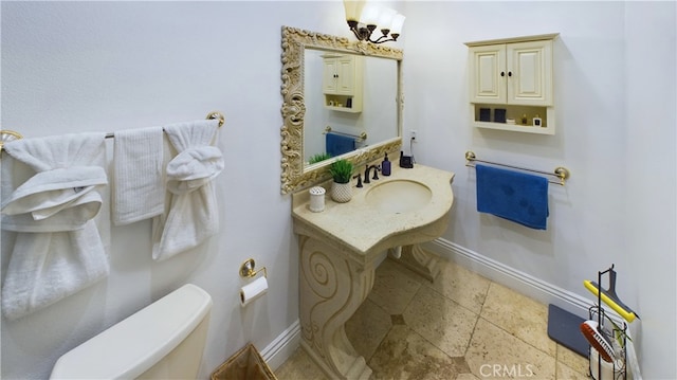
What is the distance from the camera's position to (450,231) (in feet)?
7.55

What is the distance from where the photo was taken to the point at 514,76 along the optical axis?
1629 millimetres

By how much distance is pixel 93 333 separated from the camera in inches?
33.8

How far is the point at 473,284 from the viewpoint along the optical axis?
2096 millimetres

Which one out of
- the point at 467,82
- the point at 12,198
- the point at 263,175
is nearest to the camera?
the point at 12,198

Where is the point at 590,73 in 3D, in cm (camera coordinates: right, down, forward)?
(131, -61, 147)

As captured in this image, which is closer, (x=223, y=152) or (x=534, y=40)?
(x=223, y=152)

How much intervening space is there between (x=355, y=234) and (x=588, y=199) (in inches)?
55.4

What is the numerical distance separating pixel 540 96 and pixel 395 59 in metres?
0.94

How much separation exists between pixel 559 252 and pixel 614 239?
0.29 metres

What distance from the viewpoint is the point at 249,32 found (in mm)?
1082

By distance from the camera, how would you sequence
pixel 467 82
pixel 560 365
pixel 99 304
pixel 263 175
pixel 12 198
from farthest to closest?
pixel 467 82, pixel 560 365, pixel 263 175, pixel 99 304, pixel 12 198

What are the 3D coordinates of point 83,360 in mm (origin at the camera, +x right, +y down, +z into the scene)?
(-681, 454, 751)

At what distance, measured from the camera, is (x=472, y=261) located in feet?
7.24

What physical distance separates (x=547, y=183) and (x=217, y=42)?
1862 mm

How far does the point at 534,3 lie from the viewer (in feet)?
5.24

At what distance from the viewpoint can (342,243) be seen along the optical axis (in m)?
1.18

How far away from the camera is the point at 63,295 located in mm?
731

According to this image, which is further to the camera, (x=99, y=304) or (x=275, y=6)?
(x=275, y=6)

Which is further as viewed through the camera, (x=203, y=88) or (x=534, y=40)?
(x=534, y=40)

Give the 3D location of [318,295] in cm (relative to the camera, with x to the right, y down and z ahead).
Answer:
(-10, 54, 145)

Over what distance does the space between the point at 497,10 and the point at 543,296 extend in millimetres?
1868

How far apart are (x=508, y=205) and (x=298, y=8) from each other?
1.66 m
